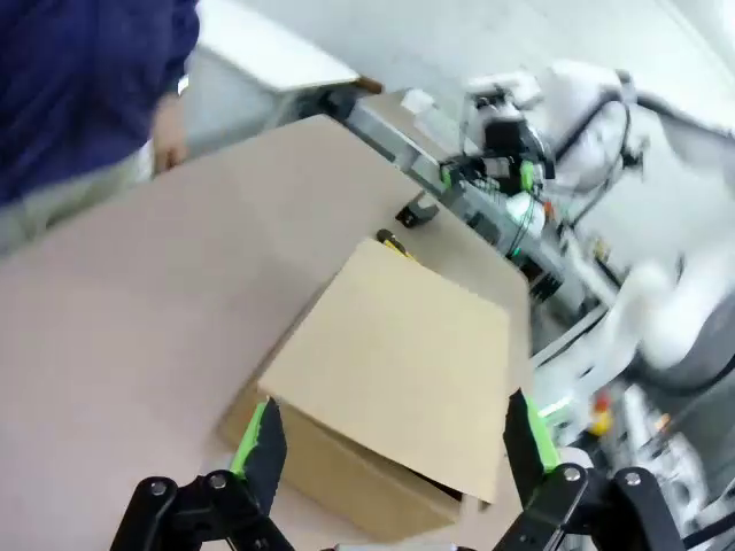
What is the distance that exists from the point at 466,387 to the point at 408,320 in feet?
0.255

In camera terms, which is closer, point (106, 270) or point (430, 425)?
point (430, 425)

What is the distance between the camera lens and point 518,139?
1.655ft

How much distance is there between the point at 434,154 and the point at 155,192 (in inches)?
53.43

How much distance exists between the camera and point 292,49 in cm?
109.0

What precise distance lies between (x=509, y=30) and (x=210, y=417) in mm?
3029

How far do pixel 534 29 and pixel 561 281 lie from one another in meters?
1.888

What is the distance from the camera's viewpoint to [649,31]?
2061 millimetres

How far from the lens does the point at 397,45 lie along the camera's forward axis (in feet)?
8.810

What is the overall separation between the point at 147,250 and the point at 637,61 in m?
3.217

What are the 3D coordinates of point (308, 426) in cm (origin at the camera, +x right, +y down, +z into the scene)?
(-3.9, 9.6, 26.2)

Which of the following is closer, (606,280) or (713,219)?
(606,280)

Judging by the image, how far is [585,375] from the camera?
735mm

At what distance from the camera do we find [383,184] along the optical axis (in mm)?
771

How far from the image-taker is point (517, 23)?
2.372m

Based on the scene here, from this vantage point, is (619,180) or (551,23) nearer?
(551,23)

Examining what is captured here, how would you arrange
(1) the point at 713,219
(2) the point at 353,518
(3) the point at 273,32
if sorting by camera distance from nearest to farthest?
1. (2) the point at 353,518
2. (3) the point at 273,32
3. (1) the point at 713,219

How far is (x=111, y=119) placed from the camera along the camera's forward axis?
36.3 cm

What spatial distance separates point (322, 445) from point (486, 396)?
0.144 metres

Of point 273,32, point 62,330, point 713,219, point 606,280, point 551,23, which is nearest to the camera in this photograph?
point 62,330

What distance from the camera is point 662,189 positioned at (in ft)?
8.709

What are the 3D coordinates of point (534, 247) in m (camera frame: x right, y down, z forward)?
(0.709, -0.147, 1.671)

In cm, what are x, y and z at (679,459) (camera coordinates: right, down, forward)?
(95.6, 54.6, 93.4)
